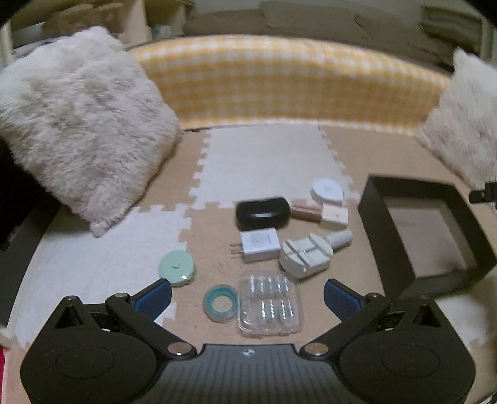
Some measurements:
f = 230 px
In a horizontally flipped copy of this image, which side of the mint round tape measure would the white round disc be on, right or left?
left
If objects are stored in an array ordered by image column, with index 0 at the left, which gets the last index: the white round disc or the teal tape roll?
the white round disc
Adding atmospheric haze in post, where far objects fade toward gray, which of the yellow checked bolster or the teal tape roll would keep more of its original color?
the teal tape roll
